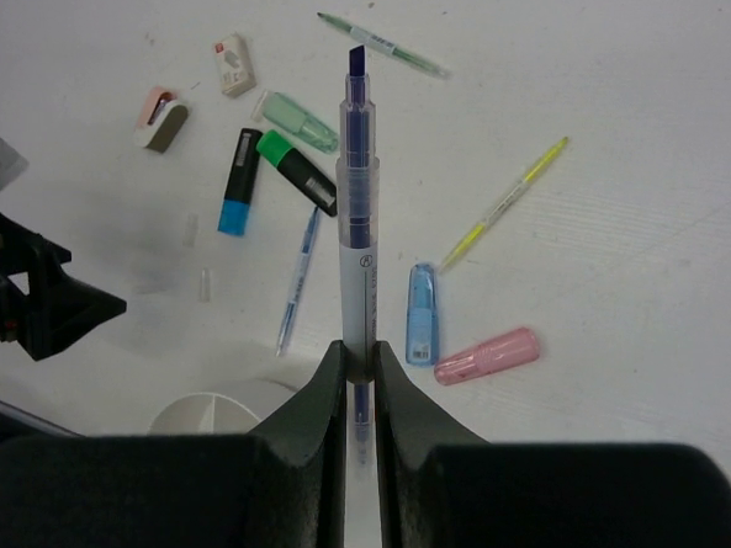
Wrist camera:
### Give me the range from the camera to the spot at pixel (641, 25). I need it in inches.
It's roughly 14.2in from the lens.

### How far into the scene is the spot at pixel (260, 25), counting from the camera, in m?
That's 0.486m.

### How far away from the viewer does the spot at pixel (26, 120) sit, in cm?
I'd estimate 61.1cm.

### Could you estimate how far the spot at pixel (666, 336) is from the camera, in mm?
Its depth is about 348mm.

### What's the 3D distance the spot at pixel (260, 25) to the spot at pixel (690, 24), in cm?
It's about 37.5cm.

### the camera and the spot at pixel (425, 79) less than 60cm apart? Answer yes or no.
yes

